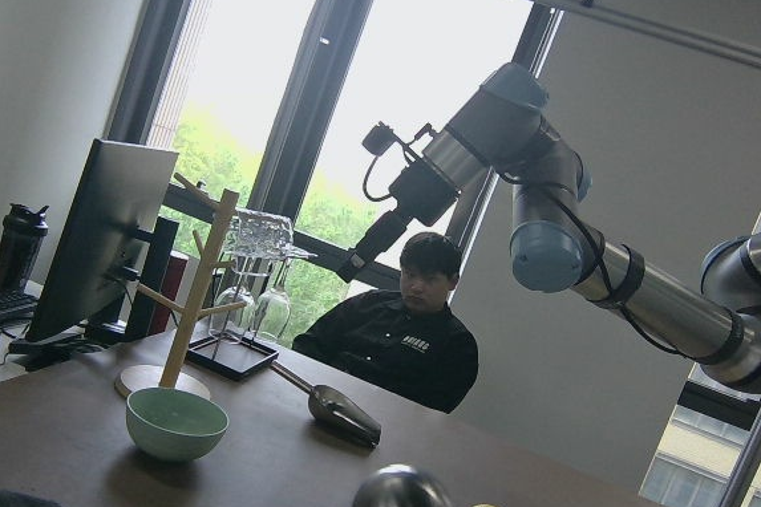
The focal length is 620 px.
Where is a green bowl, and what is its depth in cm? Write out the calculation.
Position in the image: (179, 420)
Edges: (126, 424), (227, 424)
Span in the image = 227 − 126 = 101 px
Actual span ≈ 13.2 cm
Depth = focal length × actual span / span in the image = 620 × 13.2 / 101 = 81.0 cm
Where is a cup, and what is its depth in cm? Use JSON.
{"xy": [27, 227], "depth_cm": 143.4}
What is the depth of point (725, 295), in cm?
96.9
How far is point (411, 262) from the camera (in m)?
2.06
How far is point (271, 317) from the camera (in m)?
1.30
